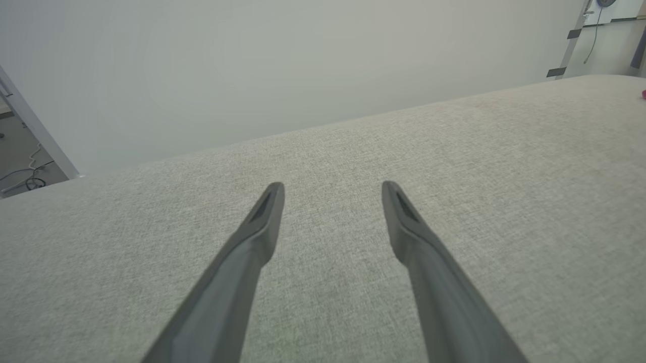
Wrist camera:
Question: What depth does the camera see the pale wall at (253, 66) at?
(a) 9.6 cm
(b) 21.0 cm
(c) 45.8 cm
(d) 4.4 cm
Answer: c

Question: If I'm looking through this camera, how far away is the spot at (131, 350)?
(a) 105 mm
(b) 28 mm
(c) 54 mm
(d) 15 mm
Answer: a

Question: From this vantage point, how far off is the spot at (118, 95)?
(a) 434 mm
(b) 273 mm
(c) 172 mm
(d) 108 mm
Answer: a

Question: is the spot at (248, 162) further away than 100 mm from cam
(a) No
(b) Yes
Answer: b

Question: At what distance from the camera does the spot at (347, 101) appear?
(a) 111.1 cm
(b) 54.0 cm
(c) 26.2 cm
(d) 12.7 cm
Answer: b

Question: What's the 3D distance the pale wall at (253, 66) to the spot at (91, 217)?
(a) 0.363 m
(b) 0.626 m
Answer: a

